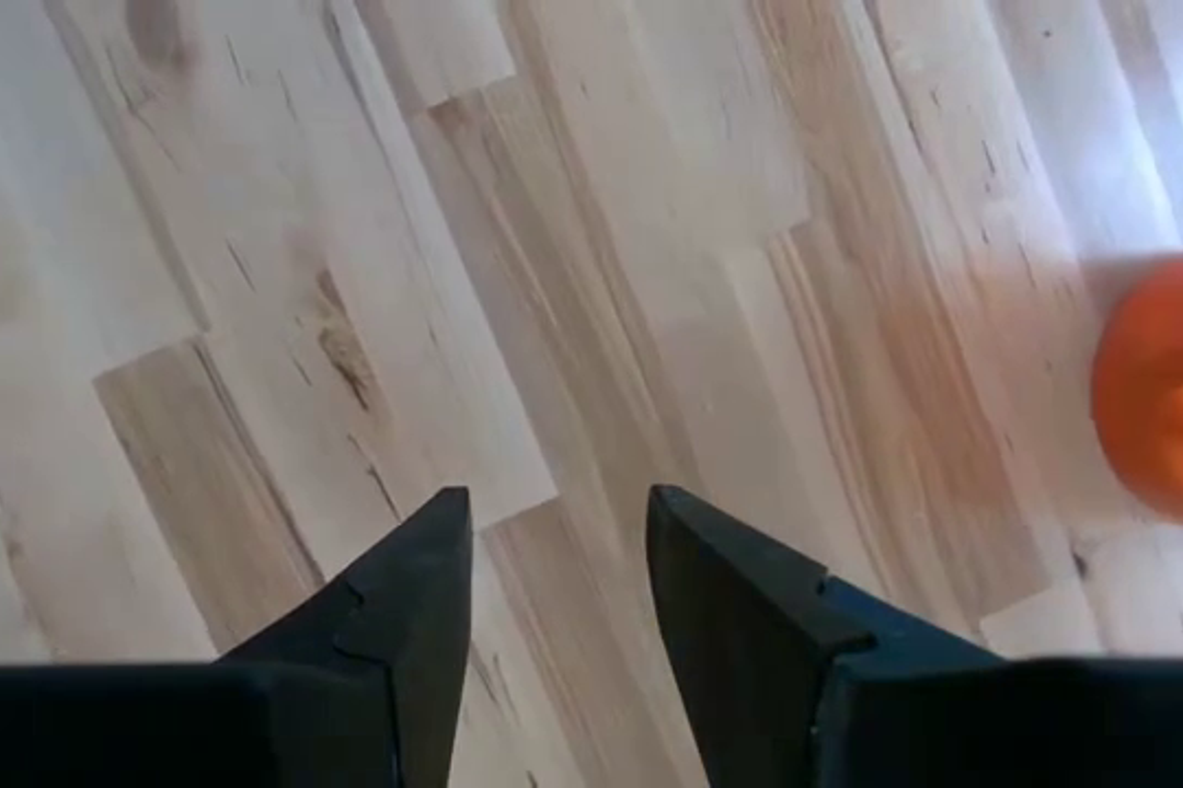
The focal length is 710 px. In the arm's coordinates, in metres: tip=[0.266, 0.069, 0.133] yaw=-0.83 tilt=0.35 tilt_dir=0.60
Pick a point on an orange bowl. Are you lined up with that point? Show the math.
Orange bowl: pixel (1142, 353)
Going straight down, the gripper lands at: (511, 442)
Offset right in the picture ≈ 0.231 m
Offset up in the picture ≈ 0.034 m
Picture right, in the arm's axes = (cos(yaw), sin(yaw)) = (cos(-0.83), sin(-0.83)) = (0.675, -0.738)
Picture up, in the arm's axes = (-sin(yaw), cos(yaw)) = (0.738, 0.675)
Move = offset right × picture right + offset up × picture up = 0.231 × (0.675, -0.738) + 0.034 × (0.738, 0.675) = (0.181, -0.148) m
Target = tip + move = (0.266, 0.069) + (0.181, -0.148) = (0.447, -0.079) m
Distance to move = √(0.181² + (-0.148)²) = 0.234 m
Lined up (within 0.02 m)? 0.234 ≥ 0.02, so no
